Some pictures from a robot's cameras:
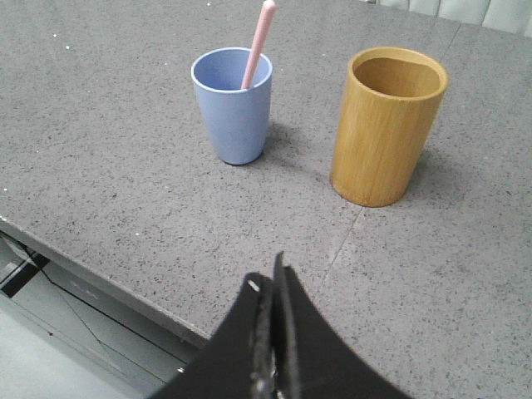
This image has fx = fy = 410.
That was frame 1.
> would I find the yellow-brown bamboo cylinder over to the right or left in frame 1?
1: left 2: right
2
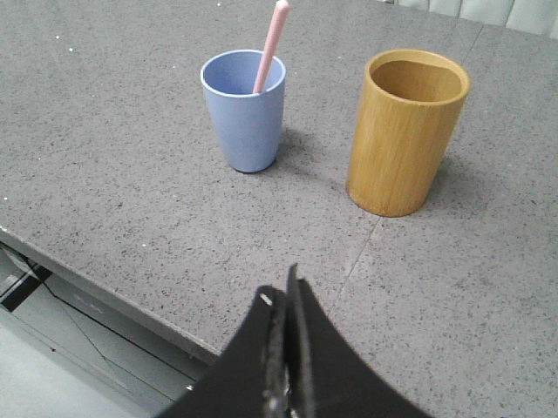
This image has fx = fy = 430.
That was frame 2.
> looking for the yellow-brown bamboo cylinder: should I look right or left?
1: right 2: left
1
